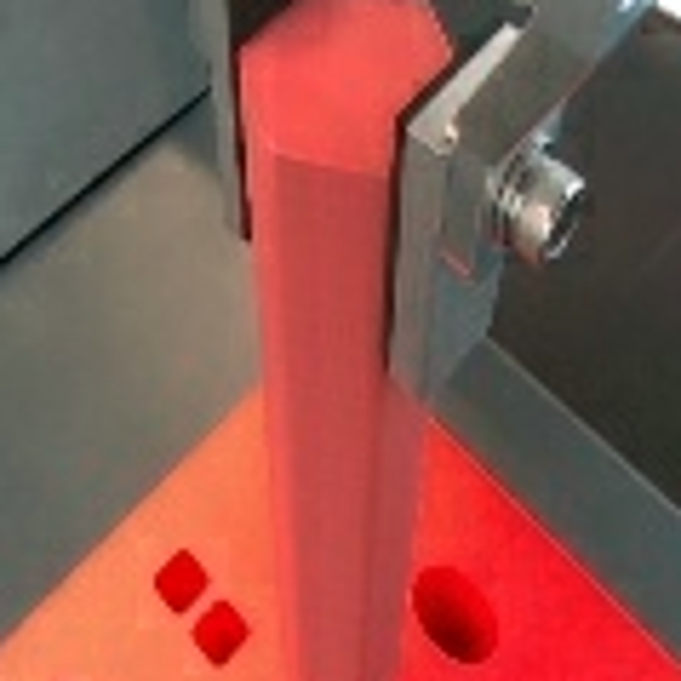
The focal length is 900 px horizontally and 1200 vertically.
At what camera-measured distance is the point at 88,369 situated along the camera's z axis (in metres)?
0.477

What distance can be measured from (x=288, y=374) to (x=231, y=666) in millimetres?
214

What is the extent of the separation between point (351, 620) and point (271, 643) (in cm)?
16.2

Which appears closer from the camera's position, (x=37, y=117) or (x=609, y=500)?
(x=609, y=500)

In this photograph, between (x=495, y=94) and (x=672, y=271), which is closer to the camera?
(x=495, y=94)

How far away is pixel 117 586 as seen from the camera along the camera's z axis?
1.176 feet

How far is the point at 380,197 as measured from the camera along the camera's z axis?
0.124 meters

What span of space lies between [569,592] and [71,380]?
0.270 m

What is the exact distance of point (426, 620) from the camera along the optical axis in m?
0.377

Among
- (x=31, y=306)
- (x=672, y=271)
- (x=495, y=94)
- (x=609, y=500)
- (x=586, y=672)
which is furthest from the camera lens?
(x=31, y=306)

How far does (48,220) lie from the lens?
532 mm

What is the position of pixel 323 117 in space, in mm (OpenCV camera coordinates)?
(-2, -23, 126)

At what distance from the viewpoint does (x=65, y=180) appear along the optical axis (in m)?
0.533

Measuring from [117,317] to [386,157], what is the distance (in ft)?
1.291

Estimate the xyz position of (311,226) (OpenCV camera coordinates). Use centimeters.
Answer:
(-0.4, -1.2, 12.9)

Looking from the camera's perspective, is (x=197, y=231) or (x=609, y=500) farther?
(x=197, y=231)

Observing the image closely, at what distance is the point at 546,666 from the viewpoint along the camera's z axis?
0.339m

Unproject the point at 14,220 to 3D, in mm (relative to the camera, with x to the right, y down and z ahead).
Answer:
(-190, -52, 517)

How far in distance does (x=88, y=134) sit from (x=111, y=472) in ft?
0.579

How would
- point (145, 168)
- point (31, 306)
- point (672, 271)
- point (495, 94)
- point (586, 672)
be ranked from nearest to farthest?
point (495, 94), point (586, 672), point (672, 271), point (31, 306), point (145, 168)

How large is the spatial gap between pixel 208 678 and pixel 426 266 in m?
0.246

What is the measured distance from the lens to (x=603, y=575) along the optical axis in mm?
411

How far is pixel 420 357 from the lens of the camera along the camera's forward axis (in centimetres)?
13.4
